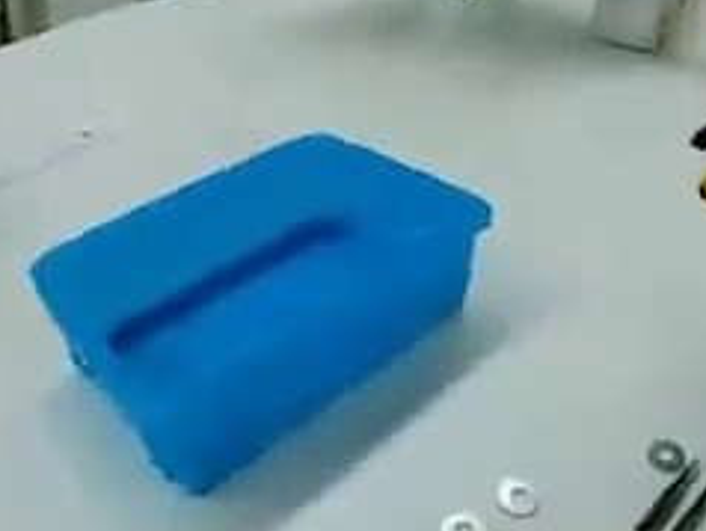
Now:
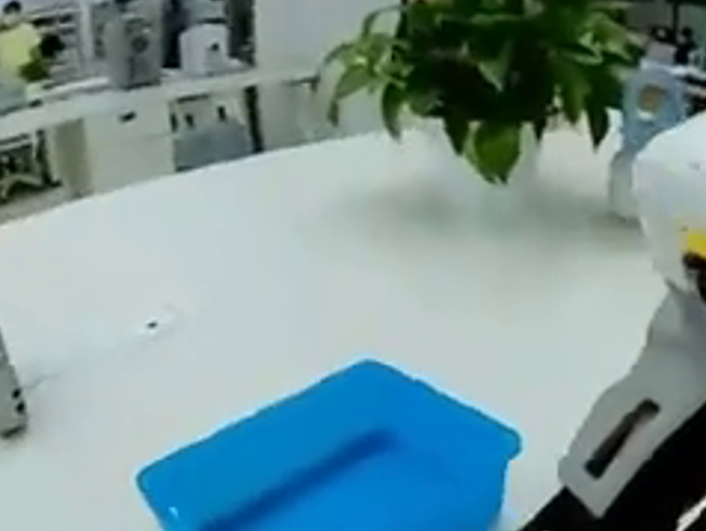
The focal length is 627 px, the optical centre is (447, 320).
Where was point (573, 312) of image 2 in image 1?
[555, 123]
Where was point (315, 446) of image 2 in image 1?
[249, 236]
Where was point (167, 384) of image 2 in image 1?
[96, 188]
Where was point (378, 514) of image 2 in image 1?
[318, 312]
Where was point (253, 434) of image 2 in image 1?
[173, 215]
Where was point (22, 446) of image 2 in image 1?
out of view
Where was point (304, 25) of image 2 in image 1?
out of view
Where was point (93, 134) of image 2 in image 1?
out of view
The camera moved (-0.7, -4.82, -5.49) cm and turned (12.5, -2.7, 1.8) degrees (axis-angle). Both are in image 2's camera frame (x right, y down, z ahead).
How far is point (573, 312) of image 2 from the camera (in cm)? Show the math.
Match in image 1: (555, 123)
Lens distortion: too large to triangulate
Depth by eye ≈ 56.3 cm
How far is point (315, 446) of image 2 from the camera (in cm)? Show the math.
Match in image 1: (249, 236)
Lens distortion: too large to triangulate
Depth by eye ≈ 36.5 cm
